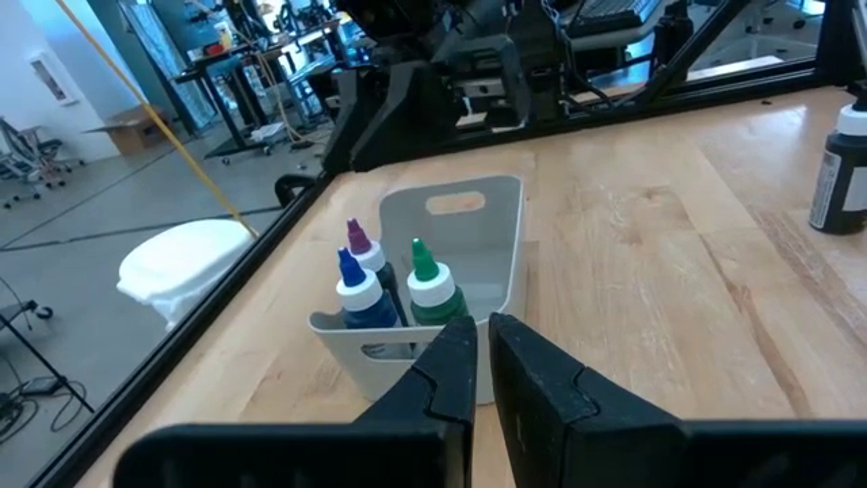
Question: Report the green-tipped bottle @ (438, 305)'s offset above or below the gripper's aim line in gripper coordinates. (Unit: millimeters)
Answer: down by 67 millimeters

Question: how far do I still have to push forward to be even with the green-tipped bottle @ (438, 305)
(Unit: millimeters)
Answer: 142 millimeters

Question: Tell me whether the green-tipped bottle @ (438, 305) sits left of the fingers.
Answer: yes

